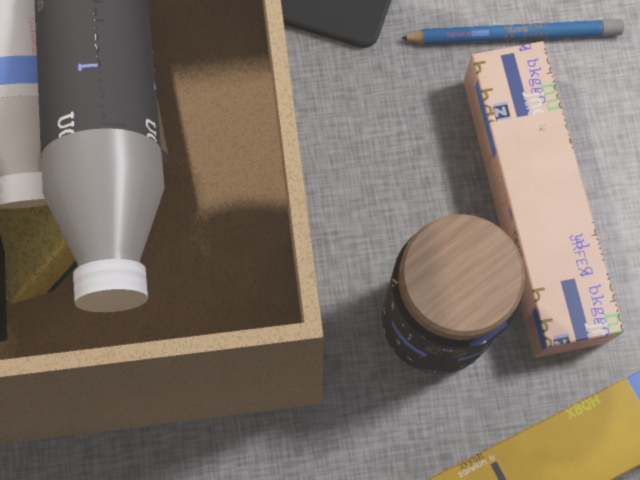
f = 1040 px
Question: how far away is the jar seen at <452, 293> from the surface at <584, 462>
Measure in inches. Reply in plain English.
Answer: Approximately 5.3 in.

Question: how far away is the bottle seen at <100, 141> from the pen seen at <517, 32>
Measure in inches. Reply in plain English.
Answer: Approximately 12.8 in.

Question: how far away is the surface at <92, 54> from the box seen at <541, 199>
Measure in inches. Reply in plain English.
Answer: Approximately 10.9 in.

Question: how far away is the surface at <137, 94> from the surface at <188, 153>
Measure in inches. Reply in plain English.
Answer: Approximately 7.6 in.

